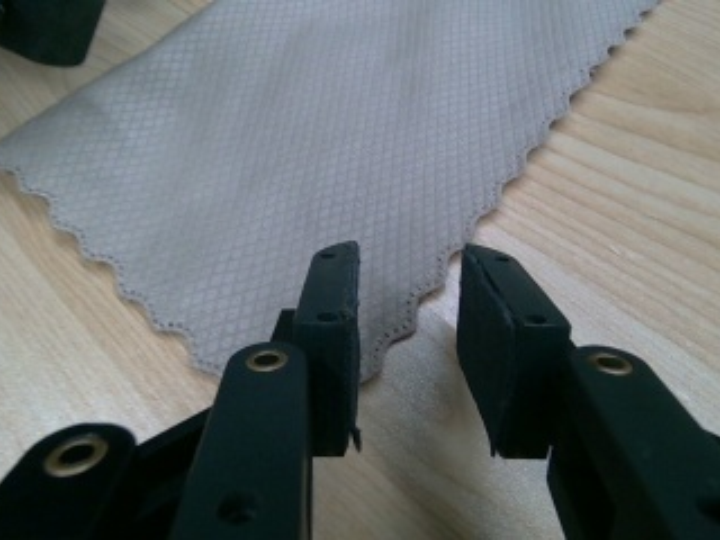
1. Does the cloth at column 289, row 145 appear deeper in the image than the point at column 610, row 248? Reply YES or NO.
YES.
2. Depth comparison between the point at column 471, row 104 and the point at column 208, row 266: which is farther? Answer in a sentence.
Given the point at column 471, row 104 and the point at column 208, row 266, the farther one from the lens is the point at column 471, row 104.
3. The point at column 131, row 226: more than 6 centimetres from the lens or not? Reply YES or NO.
YES.
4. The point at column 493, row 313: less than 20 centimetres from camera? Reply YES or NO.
YES.
